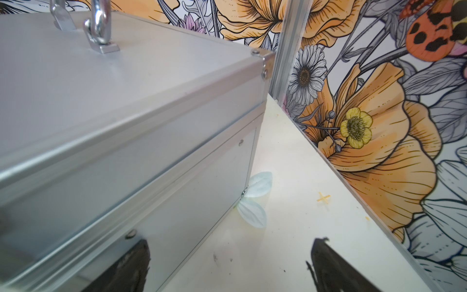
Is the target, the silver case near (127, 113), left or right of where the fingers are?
left
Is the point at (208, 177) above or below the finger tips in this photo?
above
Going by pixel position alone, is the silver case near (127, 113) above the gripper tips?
yes
